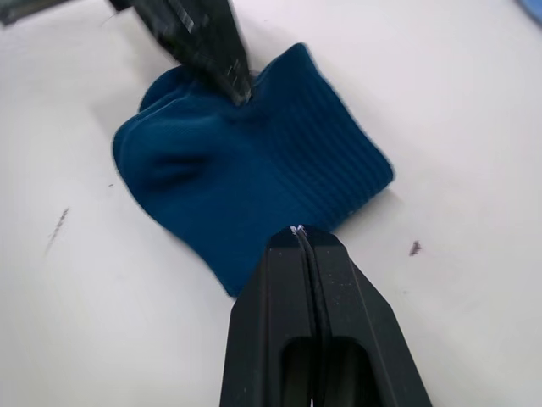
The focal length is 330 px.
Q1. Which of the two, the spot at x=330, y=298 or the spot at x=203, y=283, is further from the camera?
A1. The spot at x=203, y=283 is more distant.

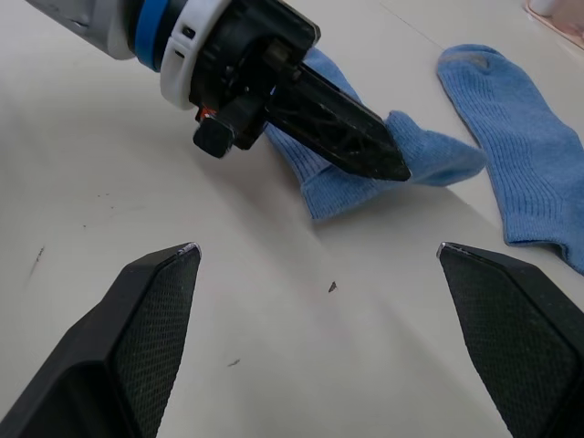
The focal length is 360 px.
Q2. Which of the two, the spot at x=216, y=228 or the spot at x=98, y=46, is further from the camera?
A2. The spot at x=216, y=228 is more distant.

